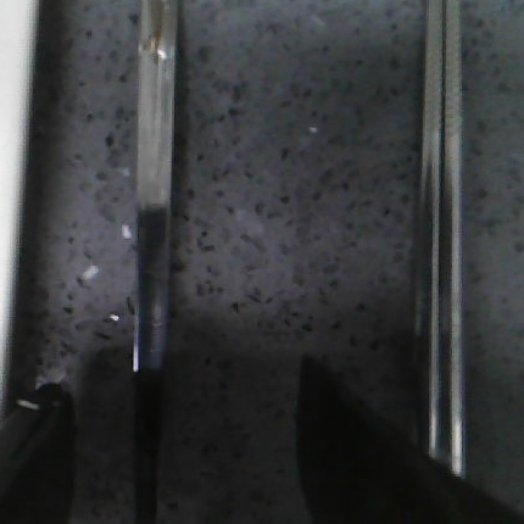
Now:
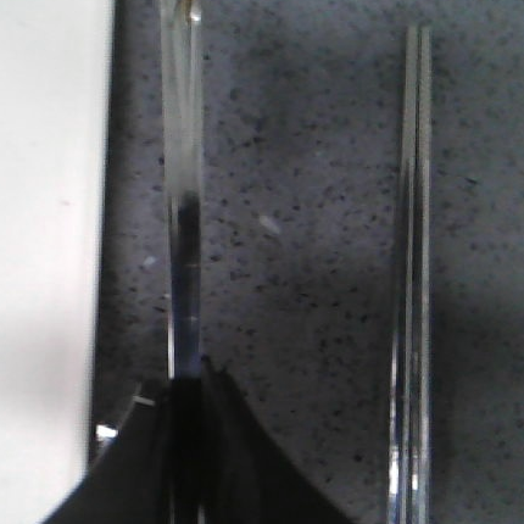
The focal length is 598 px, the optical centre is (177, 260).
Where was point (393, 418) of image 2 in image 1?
hidden
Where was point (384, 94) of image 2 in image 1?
[398, 50]
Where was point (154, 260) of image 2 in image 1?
[96, 271]
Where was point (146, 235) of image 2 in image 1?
[87, 239]
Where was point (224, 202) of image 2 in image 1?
[191, 194]
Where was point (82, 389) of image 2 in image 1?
out of view
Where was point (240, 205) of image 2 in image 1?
[211, 197]
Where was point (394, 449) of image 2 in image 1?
hidden
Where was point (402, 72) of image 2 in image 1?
[422, 22]
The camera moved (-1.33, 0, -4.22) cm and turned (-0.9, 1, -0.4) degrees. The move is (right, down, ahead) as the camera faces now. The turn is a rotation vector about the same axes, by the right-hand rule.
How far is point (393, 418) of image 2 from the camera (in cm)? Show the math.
Match in image 1: hidden, so can't triangulate
Depth ~ 18.0 cm
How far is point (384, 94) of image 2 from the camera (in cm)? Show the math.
Match in image 1: (398, 50)
Lens distortion: small
Corrected for the turn = (398, 50) rotated by (0.9, -1, 0.4) degrees = (389, 42)
Shift in y = 42 - 94 = -52 px
Pixels from centre = 42 - 260 = -218 px
Depth = (focal length * move down - pixels from centre * move ahead) / shift = (598 * 0 - (-218) * (-4.22)) / (-52) = (0 - 919.96) / (-52) = -919.96 / (-52) = 17.7 cm
